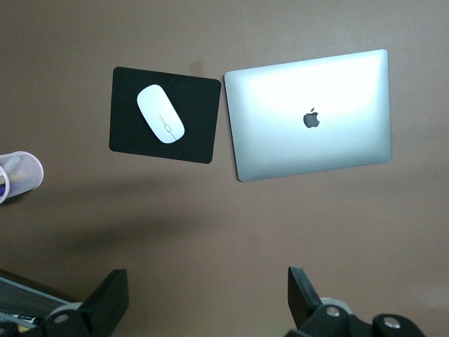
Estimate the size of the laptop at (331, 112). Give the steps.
Physical span ≈ 30.4 cm
Opposite edges: (230, 127), (389, 105)
Apparent span = √((389 - 230)² + (127 - 105)²) = 161 px
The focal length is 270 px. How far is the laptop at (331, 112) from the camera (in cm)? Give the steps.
Depth = focal length × physical span / apparent span = 270 × 30.4 / 161 = 51.0 cm
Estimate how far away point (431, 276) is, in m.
0.583
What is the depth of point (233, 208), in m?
0.559
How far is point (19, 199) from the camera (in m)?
0.560
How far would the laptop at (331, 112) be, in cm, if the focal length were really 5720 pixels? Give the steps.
Depth = focal length × physical span / apparent span = 5720 × 30.4 / 161 = 1080.0 cm
